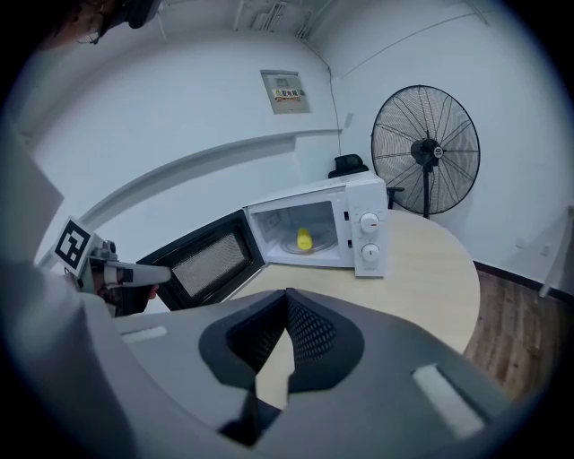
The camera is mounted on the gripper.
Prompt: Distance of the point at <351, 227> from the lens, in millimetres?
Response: Approx. 318mm.

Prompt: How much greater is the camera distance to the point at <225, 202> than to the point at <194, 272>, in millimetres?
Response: Approx. 819mm.

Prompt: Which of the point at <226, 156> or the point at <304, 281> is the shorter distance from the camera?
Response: The point at <304, 281>.

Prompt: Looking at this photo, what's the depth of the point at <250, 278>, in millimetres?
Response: Approx. 478mm.

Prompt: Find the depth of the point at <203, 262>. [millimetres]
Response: Approx. 359mm.

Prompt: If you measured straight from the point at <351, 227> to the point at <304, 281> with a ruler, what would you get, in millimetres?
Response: Approx. 214mm.

